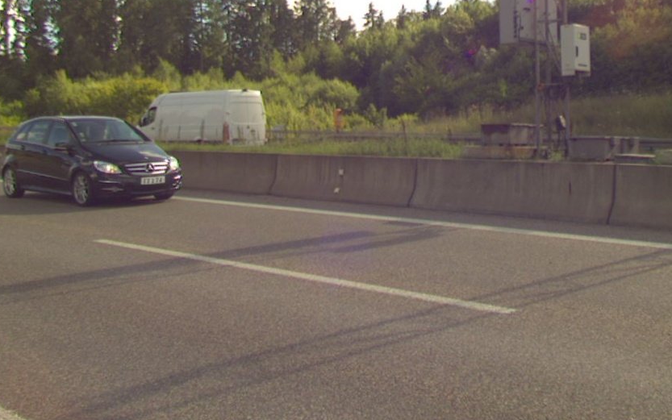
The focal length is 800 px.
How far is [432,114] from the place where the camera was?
5185 cm

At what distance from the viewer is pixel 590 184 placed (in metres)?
11.0

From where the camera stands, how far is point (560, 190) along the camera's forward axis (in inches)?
445

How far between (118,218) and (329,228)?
3.79 meters

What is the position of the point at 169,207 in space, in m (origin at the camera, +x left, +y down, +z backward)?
(2.86, -0.07, -14.32)

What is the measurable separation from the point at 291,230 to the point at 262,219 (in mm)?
1339

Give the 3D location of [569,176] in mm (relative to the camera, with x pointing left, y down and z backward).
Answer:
(-3311, -459, -11198)

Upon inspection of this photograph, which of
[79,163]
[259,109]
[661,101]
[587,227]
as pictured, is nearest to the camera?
[587,227]

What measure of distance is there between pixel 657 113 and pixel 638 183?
25.4 metres

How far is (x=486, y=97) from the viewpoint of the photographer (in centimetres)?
4867

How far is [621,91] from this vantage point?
43.1 metres

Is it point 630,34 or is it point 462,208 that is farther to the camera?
point 630,34

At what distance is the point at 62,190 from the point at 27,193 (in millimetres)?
888

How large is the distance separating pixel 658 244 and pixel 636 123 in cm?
2700

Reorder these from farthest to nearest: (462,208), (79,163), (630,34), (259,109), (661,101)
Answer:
(630,34), (661,101), (259,109), (79,163), (462,208)

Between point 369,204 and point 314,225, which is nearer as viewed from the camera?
point 314,225

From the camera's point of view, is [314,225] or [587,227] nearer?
[587,227]

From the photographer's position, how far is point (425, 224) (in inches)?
444

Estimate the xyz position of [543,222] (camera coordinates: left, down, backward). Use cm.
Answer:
(-289, 16, -1112)

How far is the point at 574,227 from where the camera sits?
10685mm

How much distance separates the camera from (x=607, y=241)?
9.38m

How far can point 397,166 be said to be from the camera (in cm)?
1339

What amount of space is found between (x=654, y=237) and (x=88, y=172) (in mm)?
10220
